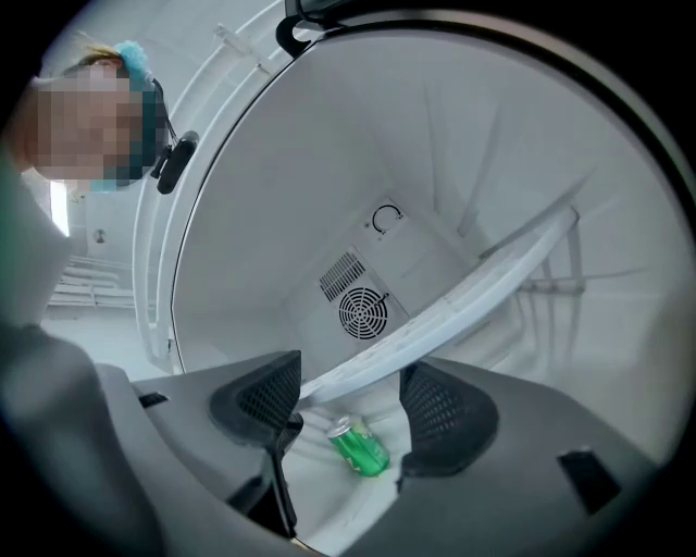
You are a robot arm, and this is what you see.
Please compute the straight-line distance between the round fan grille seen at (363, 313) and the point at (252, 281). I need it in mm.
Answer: ~187 mm.
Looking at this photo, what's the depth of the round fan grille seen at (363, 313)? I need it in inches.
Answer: ~9.7 in.
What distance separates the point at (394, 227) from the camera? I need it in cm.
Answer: ~23.7 cm.
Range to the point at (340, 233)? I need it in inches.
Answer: ~10.8 in.
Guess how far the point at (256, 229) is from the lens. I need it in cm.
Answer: ~18.2 cm.
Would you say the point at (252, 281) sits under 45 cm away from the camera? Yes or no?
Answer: Yes.
